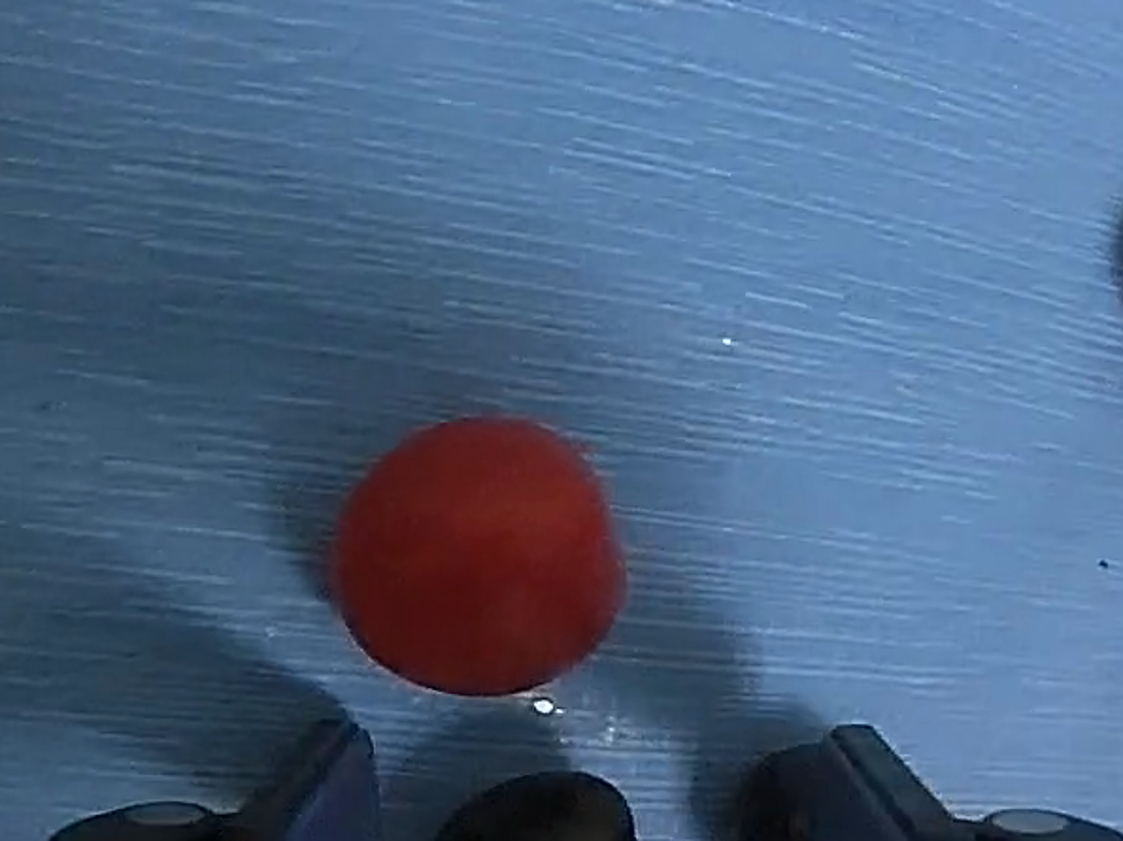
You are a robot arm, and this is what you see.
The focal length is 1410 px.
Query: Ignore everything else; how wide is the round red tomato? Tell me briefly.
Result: The real-world width of the round red tomato is close to 1.3in.
